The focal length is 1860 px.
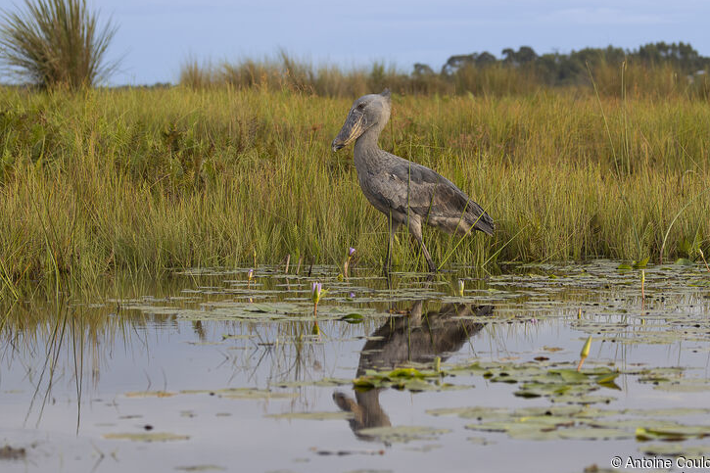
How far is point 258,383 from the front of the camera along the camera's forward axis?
24.2 feet

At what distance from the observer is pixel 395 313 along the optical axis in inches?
417

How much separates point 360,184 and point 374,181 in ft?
1.13

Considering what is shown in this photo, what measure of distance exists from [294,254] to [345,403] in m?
9.15

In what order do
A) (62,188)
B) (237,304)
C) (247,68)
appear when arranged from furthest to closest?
(247,68) → (62,188) → (237,304)

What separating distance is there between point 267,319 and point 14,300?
244cm

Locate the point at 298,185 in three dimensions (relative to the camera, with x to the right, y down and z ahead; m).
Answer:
(-0.53, -0.47, 17.30)

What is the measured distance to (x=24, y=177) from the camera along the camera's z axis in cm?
1557

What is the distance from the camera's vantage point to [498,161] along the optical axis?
2285 centimetres

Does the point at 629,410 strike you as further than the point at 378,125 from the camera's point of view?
No

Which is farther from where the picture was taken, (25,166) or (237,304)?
(25,166)

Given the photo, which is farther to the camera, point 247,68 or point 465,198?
point 247,68

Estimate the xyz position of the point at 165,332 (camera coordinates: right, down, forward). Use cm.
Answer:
(-100, 51, 982)

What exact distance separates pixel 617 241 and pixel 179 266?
399cm

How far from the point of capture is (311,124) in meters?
25.1

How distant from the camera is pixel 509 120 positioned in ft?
86.9

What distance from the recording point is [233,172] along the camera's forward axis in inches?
757

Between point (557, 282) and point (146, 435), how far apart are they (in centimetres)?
749

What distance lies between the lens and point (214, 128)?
25.9 metres

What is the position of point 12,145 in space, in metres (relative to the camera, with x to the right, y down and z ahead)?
(-4.04, -1.07, 21.92)

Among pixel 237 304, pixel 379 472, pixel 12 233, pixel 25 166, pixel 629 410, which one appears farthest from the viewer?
pixel 25 166

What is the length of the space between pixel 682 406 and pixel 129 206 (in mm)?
10026

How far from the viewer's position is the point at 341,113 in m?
27.5
